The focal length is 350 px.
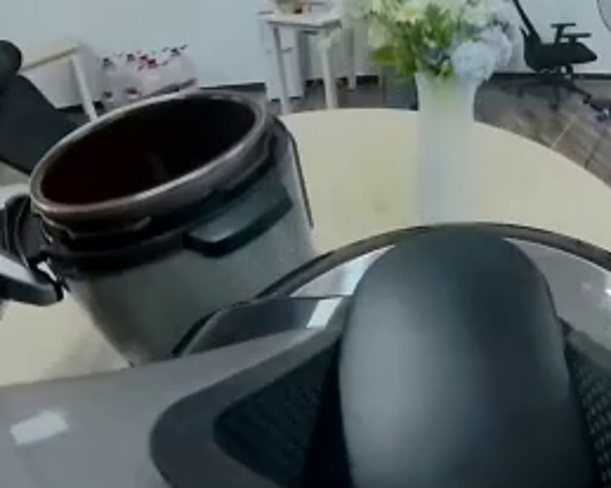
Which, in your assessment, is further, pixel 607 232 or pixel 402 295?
pixel 607 232

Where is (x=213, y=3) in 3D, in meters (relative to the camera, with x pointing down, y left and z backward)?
(-1.909, 0.911, -2.729)

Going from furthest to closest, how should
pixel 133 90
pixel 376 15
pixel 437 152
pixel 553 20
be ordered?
pixel 133 90 > pixel 553 20 > pixel 437 152 > pixel 376 15

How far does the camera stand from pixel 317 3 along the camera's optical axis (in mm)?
2148

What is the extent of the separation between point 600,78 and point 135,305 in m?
4.078

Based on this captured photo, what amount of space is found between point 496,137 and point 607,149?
185.9cm

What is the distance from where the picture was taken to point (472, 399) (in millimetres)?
72

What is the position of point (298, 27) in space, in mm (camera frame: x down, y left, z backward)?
(-1269, 122, -1971)

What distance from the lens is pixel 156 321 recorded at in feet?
0.980

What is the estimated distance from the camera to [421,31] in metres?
0.279

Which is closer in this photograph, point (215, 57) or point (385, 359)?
point (385, 359)

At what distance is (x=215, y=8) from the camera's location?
2754 millimetres

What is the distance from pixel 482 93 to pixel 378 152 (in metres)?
2.550

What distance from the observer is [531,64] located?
2.271 m

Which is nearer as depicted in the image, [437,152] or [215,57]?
[437,152]

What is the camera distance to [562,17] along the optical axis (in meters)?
2.227

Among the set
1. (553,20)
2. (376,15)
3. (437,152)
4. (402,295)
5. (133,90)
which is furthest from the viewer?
(133,90)

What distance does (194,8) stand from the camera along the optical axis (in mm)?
2775

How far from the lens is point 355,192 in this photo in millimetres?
605

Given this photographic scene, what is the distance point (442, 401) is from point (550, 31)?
3.680 m

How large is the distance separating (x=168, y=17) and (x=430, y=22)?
337.0cm

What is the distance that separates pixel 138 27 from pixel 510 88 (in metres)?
3.411

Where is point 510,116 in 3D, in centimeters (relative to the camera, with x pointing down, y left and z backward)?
(-93.3, -147.4, -221.9)
